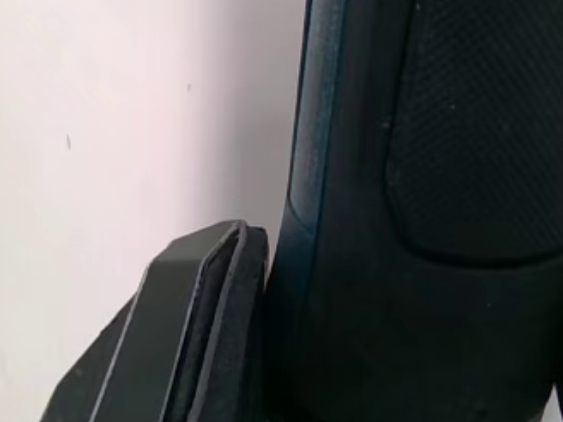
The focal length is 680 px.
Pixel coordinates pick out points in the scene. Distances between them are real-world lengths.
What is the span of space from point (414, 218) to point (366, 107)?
1.2 centimetres

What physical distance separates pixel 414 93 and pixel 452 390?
34 millimetres

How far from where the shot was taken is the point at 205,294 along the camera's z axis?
0.249ft

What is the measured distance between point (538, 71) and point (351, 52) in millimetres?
18

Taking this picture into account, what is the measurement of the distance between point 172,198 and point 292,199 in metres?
0.07

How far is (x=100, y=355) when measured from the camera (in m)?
0.07

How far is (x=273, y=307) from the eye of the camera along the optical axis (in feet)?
0.27

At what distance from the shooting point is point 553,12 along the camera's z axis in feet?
0.20

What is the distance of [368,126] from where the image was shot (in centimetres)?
6.7

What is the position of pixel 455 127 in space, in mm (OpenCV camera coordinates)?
(17, -8, 64)

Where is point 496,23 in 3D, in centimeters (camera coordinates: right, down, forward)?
(2.0, -1.8, 6.0)

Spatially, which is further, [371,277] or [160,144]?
[160,144]

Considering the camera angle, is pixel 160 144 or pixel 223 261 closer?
pixel 223 261

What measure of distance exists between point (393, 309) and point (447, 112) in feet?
0.07

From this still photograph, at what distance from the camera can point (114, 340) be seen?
0.07 metres

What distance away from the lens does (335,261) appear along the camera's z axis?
2.90 inches

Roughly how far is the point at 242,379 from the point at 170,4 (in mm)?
89

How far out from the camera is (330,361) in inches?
3.06

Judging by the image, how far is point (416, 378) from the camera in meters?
0.07

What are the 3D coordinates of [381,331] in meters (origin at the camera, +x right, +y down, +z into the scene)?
(0.011, 0.013, 0.074)
